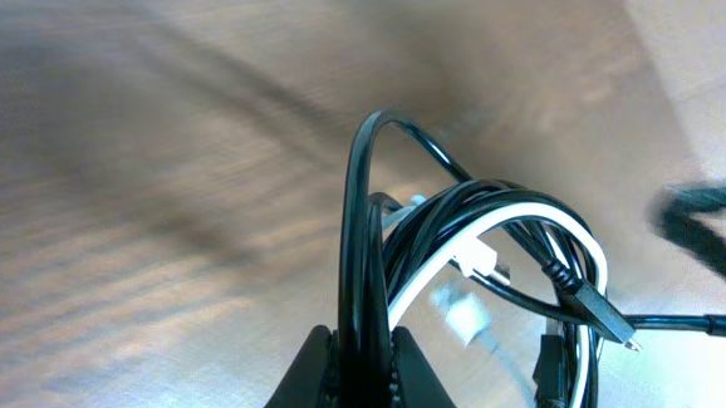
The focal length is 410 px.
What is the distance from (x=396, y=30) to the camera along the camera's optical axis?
0.37 m

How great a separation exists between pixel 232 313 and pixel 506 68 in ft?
1.24

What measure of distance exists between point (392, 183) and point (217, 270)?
0.15 m

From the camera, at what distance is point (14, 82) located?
21.0cm

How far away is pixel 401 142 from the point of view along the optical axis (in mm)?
339

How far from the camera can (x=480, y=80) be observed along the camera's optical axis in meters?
0.41

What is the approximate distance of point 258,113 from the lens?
0.912 feet

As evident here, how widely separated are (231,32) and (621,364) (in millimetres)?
496

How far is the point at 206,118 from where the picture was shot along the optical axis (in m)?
0.26

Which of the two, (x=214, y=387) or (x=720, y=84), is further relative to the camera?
(x=720, y=84)

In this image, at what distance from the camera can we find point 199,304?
0.23 meters

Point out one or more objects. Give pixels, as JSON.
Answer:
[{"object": "white cord", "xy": [520, 210]}]

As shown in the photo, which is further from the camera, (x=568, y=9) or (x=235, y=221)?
(x=568, y=9)

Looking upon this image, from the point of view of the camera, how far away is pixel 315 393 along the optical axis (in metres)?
0.06

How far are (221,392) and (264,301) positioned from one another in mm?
55

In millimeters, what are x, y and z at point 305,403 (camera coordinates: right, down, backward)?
(-9, 30, -61)

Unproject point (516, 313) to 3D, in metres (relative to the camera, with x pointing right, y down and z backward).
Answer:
(0.139, 0.099, -0.367)

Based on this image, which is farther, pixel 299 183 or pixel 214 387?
pixel 299 183
